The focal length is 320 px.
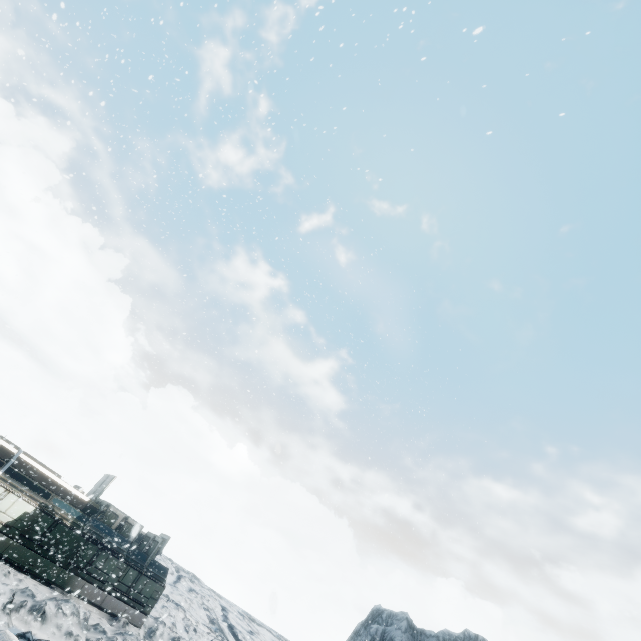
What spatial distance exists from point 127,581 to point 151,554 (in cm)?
209

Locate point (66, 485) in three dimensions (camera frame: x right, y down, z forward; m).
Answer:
(-19.27, 12.51, 24.33)

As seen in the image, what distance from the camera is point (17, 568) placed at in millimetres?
19484

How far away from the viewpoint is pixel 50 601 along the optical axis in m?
17.7

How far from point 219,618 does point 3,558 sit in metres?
32.6

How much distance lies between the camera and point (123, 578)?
22.9 m

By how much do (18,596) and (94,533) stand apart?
17.4 feet

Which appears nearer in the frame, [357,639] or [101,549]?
[101,549]

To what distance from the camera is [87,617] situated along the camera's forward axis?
18797 millimetres

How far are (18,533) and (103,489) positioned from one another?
8.15 metres

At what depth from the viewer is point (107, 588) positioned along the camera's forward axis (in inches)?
871

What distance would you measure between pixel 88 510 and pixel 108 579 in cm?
502

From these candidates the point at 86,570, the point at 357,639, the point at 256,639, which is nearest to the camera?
the point at 86,570

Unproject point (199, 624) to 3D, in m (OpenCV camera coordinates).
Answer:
(-12.65, 31.86, 33.59)

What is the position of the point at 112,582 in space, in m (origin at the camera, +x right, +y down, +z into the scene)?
(-14.52, 18.30, 22.39)

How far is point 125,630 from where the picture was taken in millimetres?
21719

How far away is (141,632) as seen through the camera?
22672 mm

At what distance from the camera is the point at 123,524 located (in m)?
25.2

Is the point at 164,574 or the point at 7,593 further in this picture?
the point at 164,574

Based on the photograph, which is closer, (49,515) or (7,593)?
(7,593)

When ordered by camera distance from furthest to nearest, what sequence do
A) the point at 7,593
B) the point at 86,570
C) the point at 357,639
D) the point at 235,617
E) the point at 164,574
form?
the point at 235,617 → the point at 357,639 → the point at 164,574 → the point at 86,570 → the point at 7,593

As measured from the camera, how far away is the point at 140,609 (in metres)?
23.1

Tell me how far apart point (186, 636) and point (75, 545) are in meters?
16.0
